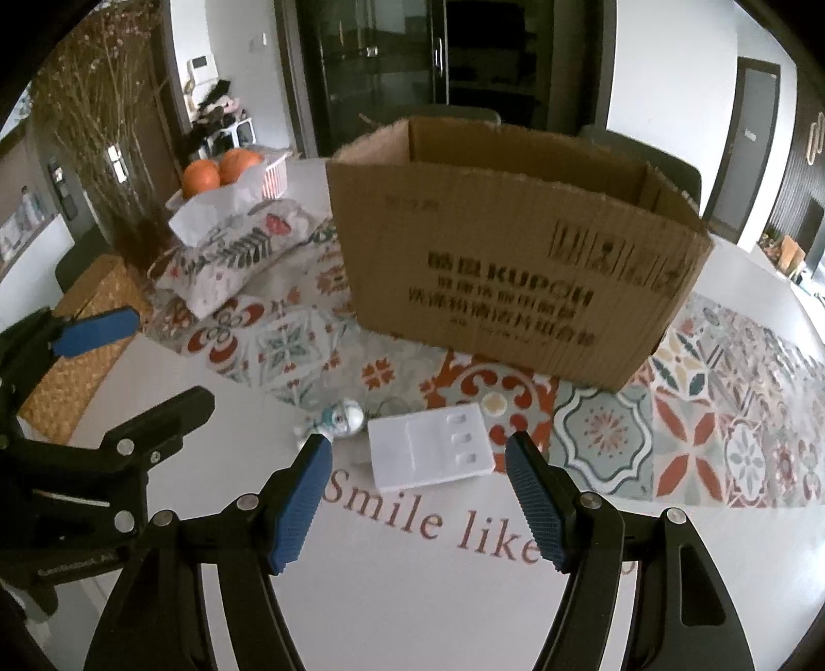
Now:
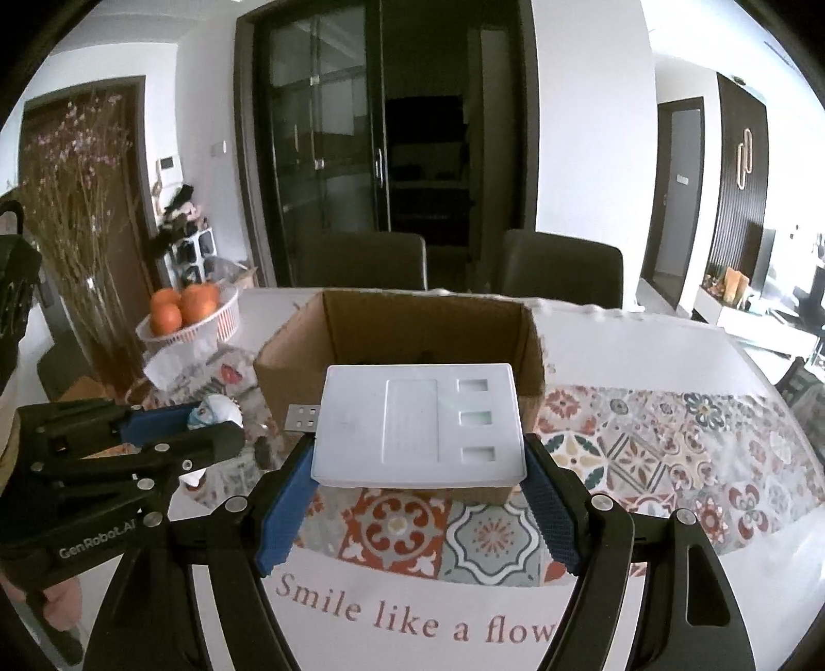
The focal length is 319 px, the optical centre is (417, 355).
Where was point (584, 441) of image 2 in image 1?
[685, 341]
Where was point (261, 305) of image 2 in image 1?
[310, 175]
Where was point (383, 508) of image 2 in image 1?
[475, 382]
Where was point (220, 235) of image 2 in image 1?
[261, 125]
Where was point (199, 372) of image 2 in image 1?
[239, 223]
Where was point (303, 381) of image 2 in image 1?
[401, 184]
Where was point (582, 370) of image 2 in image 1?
hidden
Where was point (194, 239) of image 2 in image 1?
[231, 129]
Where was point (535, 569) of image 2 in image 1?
[648, 479]
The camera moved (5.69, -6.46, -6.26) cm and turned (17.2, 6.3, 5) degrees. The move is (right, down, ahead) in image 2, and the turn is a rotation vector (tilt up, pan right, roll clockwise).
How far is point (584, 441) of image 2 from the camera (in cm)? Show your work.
Match in image 1: (685, 341)
Lens distortion: too large to triangulate
Depth ≈ 34.4 cm
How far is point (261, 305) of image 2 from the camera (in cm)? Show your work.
Match in image 1: (310, 175)
Lens distortion: too large to triangulate
Depth ≈ 70.7 cm
